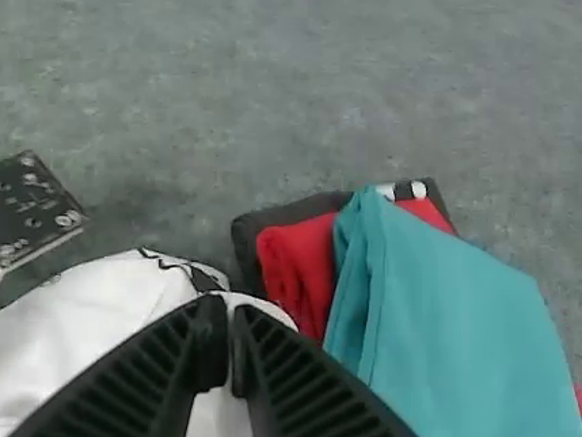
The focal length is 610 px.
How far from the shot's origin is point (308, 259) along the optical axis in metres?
0.310

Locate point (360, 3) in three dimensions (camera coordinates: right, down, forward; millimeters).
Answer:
(55, -172, 492)

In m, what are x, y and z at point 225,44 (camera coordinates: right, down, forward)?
(-0.047, -0.126, 0.438)

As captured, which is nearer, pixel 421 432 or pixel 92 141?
pixel 421 432

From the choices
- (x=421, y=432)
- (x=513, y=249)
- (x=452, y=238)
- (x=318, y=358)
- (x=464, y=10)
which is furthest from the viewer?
(x=464, y=10)

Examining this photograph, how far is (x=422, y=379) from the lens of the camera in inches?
11.41

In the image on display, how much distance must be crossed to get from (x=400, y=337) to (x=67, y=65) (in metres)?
0.274

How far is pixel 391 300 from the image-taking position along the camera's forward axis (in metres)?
0.293

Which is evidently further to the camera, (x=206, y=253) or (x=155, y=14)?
(x=155, y=14)

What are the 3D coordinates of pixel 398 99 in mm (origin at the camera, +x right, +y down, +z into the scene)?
(80, -89, 459)

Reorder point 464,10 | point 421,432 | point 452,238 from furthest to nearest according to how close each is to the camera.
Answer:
point 464,10 > point 452,238 > point 421,432

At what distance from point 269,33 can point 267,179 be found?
124 mm

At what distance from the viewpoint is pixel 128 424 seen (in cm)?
9.3

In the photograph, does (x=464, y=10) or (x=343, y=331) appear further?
(x=464, y=10)

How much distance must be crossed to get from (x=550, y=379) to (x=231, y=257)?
7.48 inches

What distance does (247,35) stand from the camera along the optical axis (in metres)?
0.447

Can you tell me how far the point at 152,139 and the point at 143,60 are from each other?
0.063 m

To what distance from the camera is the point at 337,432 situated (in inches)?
3.67

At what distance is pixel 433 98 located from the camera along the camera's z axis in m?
0.469

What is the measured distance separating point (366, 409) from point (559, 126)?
0.453m

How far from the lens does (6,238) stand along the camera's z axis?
0.206 meters

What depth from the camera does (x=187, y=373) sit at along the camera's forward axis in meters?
0.113

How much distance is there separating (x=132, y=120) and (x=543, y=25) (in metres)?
0.368
